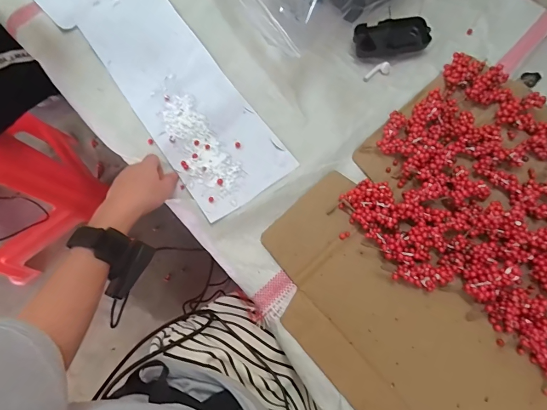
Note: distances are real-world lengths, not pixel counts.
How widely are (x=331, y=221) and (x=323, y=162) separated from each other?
8.5 cm

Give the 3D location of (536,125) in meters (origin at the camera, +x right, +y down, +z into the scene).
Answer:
(0.356, -0.108, 0.466)

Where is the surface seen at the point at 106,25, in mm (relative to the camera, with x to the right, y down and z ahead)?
(-267, -288, 552)

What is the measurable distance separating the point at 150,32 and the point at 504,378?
0.676m

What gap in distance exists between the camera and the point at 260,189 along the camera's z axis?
0.471m

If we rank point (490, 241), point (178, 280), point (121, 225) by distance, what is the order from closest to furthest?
point (121, 225) → point (490, 241) → point (178, 280)

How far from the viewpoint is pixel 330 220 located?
45.3cm

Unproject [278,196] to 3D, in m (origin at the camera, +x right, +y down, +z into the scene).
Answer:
(0.007, -0.012, 0.464)

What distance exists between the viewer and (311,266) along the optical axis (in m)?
0.443

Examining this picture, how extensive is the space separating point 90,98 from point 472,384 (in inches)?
25.79

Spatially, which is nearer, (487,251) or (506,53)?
(487,251)

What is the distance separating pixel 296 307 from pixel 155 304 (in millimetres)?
724

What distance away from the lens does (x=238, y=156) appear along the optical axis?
0.494m

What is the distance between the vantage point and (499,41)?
520 millimetres

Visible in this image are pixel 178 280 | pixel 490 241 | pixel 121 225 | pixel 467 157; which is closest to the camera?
pixel 121 225

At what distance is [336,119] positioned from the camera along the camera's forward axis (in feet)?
1.641

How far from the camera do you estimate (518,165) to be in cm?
45.1

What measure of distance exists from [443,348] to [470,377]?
0.040m

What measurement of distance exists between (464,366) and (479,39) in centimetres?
46.6

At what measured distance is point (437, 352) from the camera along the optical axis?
1.334 ft

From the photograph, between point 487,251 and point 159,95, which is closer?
point 487,251

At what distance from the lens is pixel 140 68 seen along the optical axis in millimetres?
529
